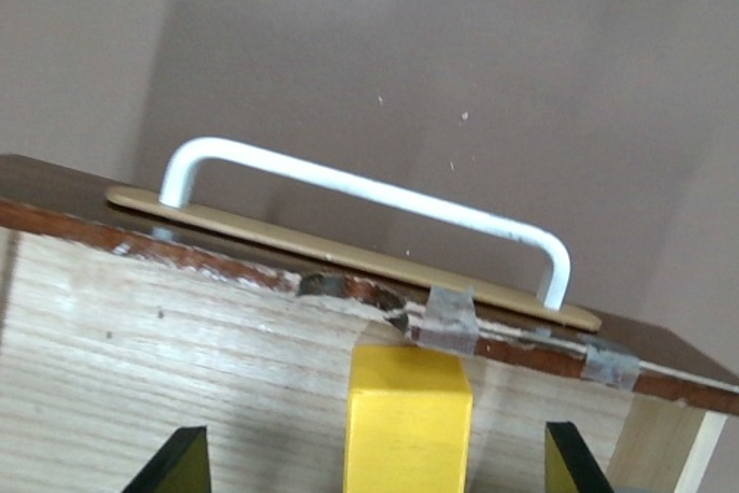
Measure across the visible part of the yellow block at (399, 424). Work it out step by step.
Physical span ~ 4.8 cm
Edge pixels: (346, 421), (468, 428)
Apparent span = sqrt((468 - 346)**2 + (428 - 421)**2) = 122 px
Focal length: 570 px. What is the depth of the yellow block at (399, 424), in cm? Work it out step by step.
Depth = focal length * physical span / apparent span = 570 * 4.8 / 122 = 22.4 cm
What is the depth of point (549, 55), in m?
0.36
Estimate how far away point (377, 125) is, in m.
0.37
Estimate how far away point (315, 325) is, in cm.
26.6
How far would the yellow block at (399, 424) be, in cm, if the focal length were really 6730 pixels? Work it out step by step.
Depth = focal length * physical span / apparent span = 6730 * 4.8 / 122 = 264.8 cm
